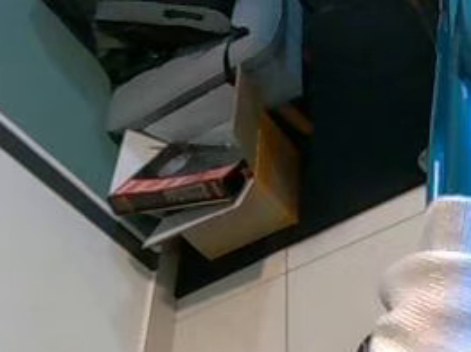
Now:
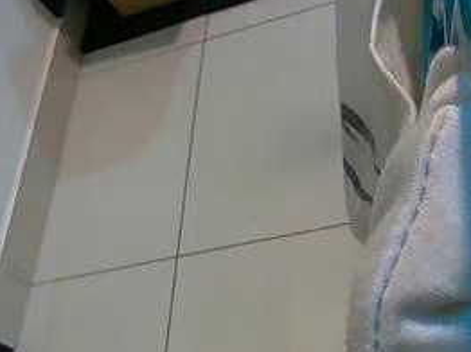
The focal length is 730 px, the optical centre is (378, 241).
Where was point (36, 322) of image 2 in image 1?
out of view
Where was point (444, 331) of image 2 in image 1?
moved
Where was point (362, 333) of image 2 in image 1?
moved
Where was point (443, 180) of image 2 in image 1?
moved
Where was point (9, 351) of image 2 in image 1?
out of view
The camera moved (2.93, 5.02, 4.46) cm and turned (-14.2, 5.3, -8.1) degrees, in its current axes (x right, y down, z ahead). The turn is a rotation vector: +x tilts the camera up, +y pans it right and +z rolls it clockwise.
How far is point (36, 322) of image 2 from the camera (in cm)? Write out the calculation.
In image 1: out of view, so can't triangulate
Estimated depth ~ 126.4 cm
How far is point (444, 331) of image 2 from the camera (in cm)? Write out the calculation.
In image 1: it moved, so can't triangulate
Estimated depth ~ 7.5 cm
